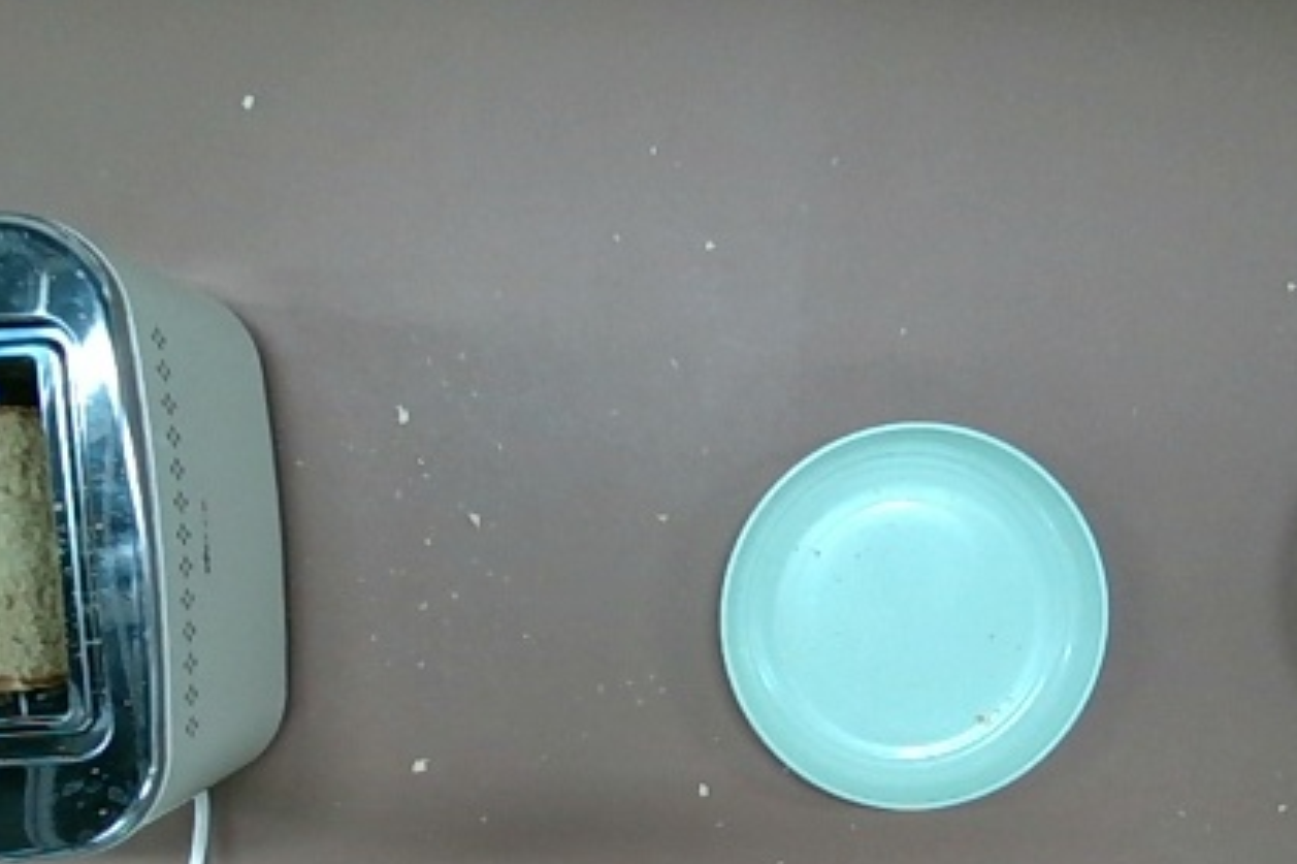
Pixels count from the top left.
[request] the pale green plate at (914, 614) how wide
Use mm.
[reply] 200 millimetres
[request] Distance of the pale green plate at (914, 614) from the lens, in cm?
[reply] 62.8 centimetres
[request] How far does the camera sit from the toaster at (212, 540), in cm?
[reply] 51.8 centimetres
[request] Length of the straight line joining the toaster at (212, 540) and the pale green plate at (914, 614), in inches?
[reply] 13.7 inches
